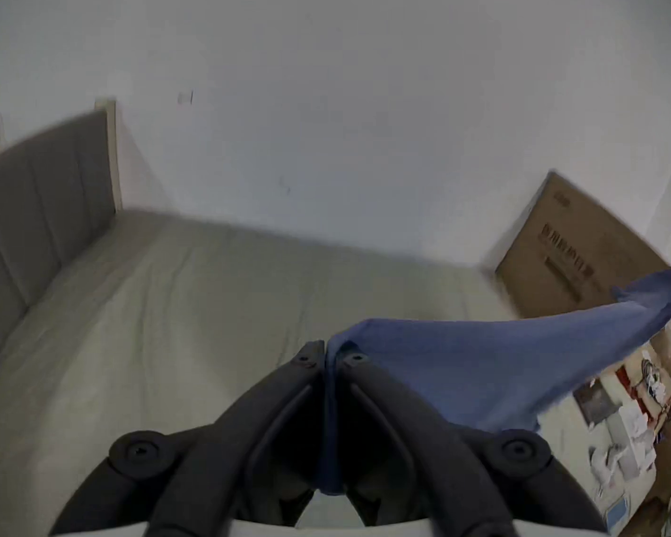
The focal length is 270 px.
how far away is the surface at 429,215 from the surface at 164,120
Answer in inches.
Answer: ~34.8 inches
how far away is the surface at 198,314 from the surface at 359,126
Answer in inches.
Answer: ~24.5 inches
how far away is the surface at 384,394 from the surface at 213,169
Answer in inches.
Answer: ~31.5 inches
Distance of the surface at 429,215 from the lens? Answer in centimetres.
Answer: ~85.6 centimetres
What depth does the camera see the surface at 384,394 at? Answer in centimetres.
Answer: ~7.6 centimetres
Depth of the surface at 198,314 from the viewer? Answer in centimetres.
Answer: ~53.3 centimetres
